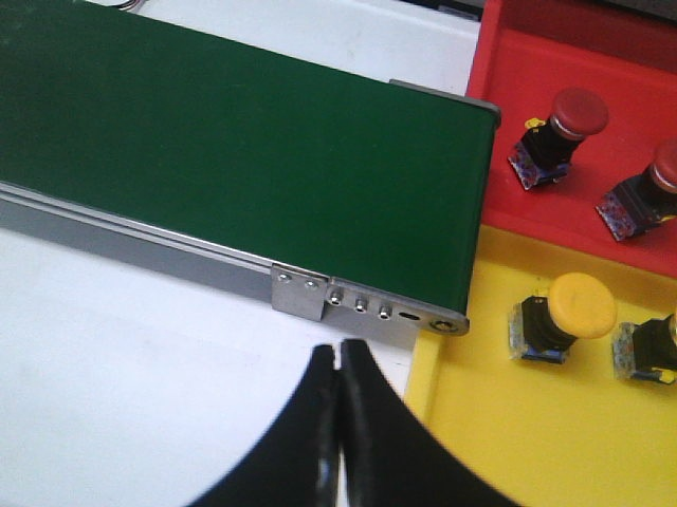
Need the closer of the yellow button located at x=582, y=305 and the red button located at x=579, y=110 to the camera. the yellow button
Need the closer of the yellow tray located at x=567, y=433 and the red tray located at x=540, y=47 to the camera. the yellow tray
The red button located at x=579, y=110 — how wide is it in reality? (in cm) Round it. roughly 4 cm
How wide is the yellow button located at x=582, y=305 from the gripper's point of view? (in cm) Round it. roughly 4 cm
